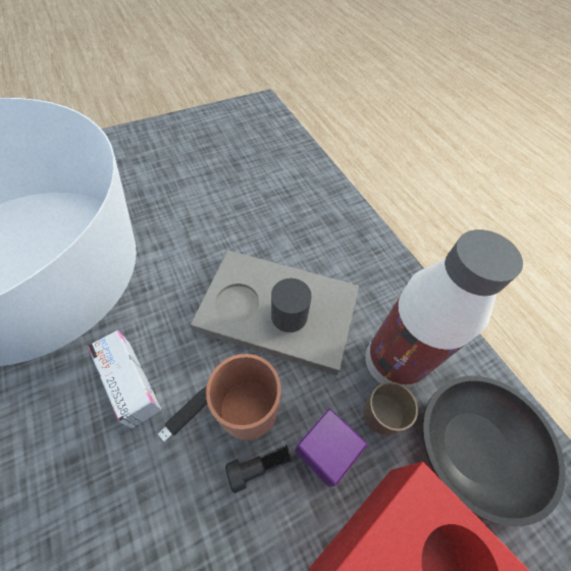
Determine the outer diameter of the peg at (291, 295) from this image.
3.1 centimeters
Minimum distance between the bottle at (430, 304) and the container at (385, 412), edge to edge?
0.6 centimeters
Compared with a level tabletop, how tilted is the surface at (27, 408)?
0 degrees
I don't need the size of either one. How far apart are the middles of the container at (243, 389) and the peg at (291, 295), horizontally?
7.8 centimeters
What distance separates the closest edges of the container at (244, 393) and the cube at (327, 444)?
2.2 centimeters
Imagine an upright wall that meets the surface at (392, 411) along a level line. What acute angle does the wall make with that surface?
90 degrees
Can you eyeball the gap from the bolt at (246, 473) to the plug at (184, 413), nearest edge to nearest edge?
4.2 centimeters
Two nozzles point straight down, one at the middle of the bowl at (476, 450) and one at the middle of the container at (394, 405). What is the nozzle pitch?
6.9 centimeters
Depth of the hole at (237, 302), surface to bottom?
0.4 centimeters
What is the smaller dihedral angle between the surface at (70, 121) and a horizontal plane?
81 degrees
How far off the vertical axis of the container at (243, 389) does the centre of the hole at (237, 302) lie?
8.5 centimeters
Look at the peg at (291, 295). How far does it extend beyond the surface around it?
3.4 centimeters
